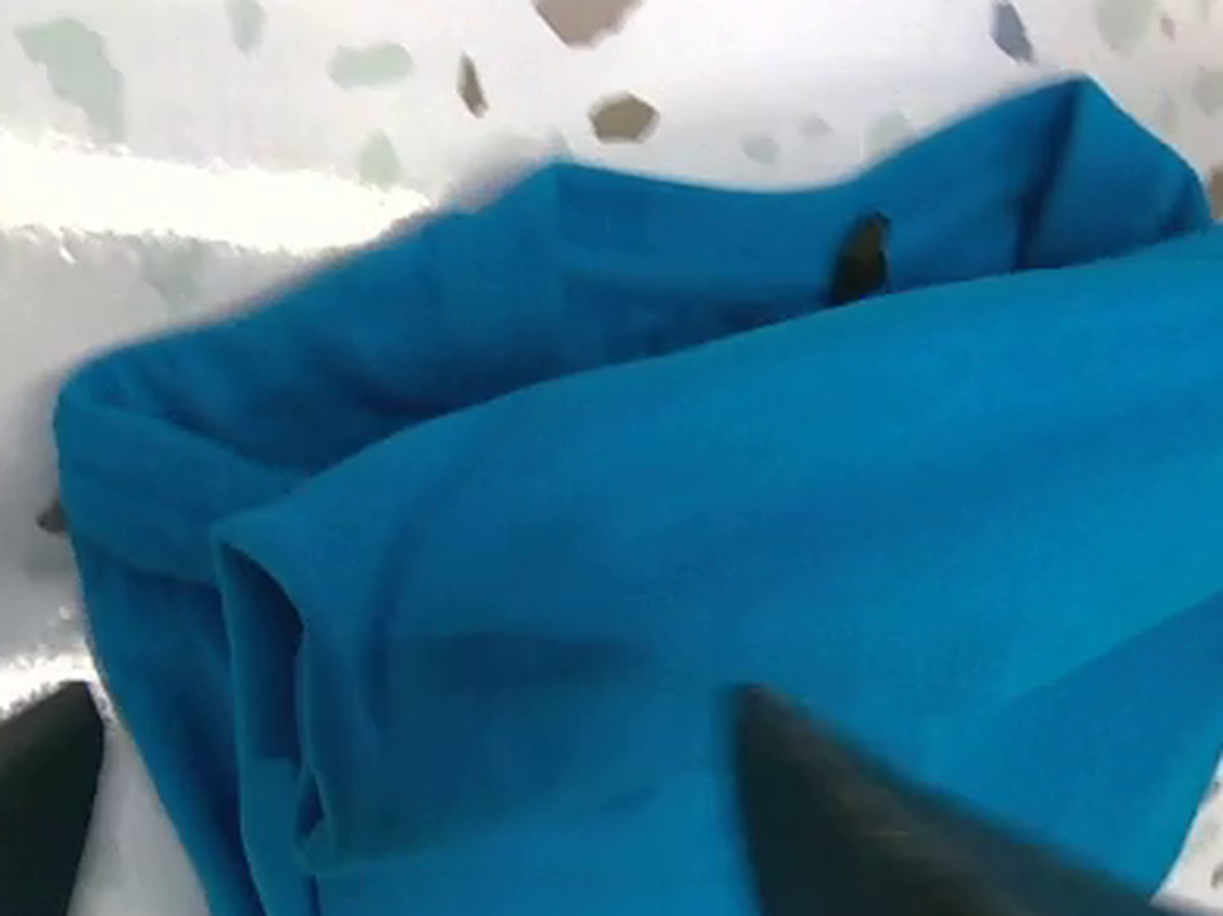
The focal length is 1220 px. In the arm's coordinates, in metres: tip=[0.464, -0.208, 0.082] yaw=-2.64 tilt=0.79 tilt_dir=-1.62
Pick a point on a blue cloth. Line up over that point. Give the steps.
Blue cloth: pixel (442, 533)
Where the gripper would land: (390, 689)
Offset right in the image: about 0.008 m
Offset up in the image: about 0.019 m
Image right, in the arm's axes = (cos(yaw), sin(yaw)) = (cos(-2.64), sin(-2.64)) = (-0.877, -0.481)
Image up, in the arm's axes = (-sin(yaw), cos(yaw)) = (0.481, -0.877)
Move = offset right * image right + offset up * image up = 0.008 * (-0.877, -0.481) + 0.019 * (0.481, -0.877) = (0.002, -0.021) m
Target = tip + move = (0.464, -0.208) + (0.002, -0.021) = (0.466, -0.229) m
Distance to move = sqrt(0.002^2 + (-0.021)^2) = 0.021 m
Lined up already (within 0.02 m)? 0.021 >= 0.02, so no
